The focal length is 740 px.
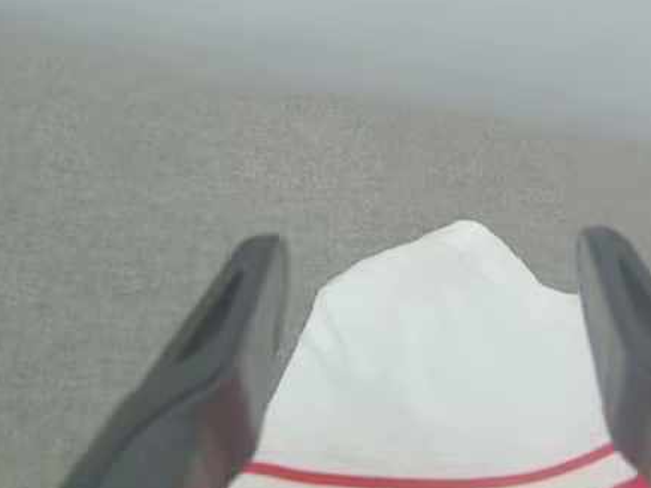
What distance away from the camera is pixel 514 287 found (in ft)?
0.99

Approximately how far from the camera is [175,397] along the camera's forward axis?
0.268 feet

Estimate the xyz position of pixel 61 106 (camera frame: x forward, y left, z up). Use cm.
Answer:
(36.8, 12.2, 6.5)

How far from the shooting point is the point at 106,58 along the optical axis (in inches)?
15.96

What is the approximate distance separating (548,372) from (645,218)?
137 mm

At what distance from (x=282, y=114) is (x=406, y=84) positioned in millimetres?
209

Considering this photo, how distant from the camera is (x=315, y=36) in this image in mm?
547

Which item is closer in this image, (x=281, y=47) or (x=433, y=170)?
(x=433, y=170)

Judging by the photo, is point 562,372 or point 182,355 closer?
point 182,355

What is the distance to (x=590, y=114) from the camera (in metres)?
0.59

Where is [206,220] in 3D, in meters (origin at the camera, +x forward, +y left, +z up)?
(0.326, 0.049, 0.011)

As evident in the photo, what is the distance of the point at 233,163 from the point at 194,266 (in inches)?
2.68

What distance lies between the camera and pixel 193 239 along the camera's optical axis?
0.32 meters

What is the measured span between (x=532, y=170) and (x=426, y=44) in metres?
0.20

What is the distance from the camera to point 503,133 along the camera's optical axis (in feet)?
1.36

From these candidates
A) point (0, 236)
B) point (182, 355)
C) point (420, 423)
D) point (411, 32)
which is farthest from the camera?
point (411, 32)

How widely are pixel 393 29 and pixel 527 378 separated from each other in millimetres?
337

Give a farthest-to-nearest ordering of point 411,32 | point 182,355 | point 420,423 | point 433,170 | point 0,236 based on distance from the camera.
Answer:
point 411,32, point 433,170, point 0,236, point 420,423, point 182,355

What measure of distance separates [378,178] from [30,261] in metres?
0.15

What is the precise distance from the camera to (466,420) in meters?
0.27

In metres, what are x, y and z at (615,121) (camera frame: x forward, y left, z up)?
(0.597, -0.248, 0.106)

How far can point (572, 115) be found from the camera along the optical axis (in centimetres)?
59.6
